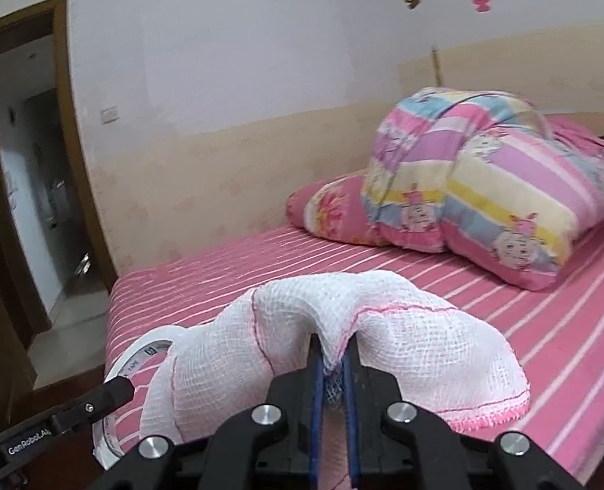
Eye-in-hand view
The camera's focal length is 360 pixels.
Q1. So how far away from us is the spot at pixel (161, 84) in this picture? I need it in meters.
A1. 1.638m

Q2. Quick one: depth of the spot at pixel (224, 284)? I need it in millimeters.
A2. 1070mm

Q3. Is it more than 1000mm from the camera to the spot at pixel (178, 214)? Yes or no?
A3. Yes

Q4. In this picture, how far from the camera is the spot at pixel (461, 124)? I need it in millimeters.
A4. 752mm

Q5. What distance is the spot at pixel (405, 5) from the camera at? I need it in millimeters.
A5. 1969mm

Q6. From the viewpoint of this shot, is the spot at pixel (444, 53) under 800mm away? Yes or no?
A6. No

